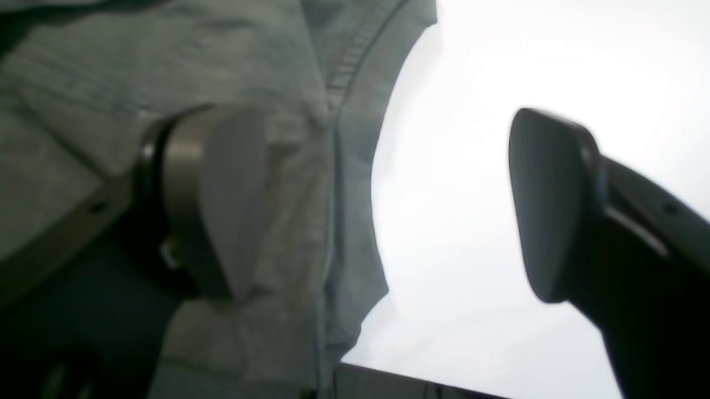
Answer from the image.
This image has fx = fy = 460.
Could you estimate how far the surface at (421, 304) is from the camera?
22.8 cm.
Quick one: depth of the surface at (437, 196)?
23.5 cm.
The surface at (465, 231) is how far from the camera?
23.9 cm.
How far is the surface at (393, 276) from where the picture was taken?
22.3 cm.
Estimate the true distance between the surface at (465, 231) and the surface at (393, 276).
4.7 cm.
